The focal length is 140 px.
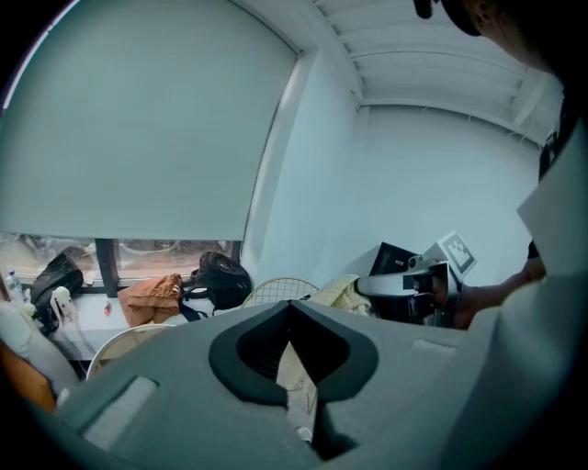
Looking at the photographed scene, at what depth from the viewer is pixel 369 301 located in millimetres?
166

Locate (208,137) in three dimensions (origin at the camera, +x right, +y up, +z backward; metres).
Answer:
(-0.461, 0.535, -0.615)

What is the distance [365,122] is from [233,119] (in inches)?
64.65

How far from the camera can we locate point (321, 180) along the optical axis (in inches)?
46.28

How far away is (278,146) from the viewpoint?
0.848 metres

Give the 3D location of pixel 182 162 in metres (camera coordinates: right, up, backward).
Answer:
(-0.565, 0.370, -0.567)

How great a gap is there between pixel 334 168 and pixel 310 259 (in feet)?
3.202

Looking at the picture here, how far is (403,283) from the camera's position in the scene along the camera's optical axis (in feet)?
0.470

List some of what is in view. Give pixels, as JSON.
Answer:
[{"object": "cloth", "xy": [296, 371]}]

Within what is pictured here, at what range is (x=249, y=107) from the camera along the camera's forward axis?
70.8 cm

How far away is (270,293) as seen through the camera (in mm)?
1127

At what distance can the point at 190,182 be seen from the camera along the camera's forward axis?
0.635 meters

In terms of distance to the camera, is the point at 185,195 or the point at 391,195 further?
the point at 391,195

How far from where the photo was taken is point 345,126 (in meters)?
1.250

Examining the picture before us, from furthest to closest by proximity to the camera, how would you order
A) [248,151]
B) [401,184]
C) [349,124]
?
[349,124] → [401,184] → [248,151]

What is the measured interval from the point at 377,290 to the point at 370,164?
1702 millimetres

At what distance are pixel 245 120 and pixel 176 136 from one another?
0.439 metres

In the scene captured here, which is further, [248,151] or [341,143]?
[341,143]
